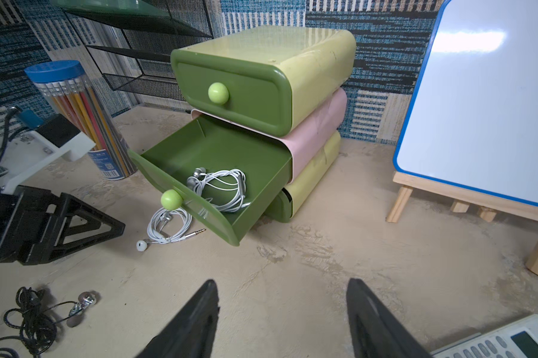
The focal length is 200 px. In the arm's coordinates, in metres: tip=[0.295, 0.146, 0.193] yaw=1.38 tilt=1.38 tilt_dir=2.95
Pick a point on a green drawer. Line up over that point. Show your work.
Green drawer: at (217, 145)
Where the gripper would land: below the image
Error right in the image ~ -0.125 m
Error up in the image ~ 0.280 m
Image right, in the arm's axes = (cos(yaw), sin(yaw)) = (cos(1.38), sin(1.38)) = (0.190, 0.982)
Image up, in the arm's axes = (-sin(yaw), cos(yaw)) = (-0.982, 0.190)
Move = error right * image right + error up * image up = -0.125 * (0.190, 0.982) + 0.280 * (-0.982, 0.190) = (-0.299, -0.070) m
Target = tip + move = (0.295, 0.146) + (-0.299, -0.070) = (-0.004, 0.076) m
Length of the move = sqrt((-0.299)**2 + (-0.070)**2) = 0.307 m
Already lined up (within 0.02 m)? 0.307 >= 0.02, so no
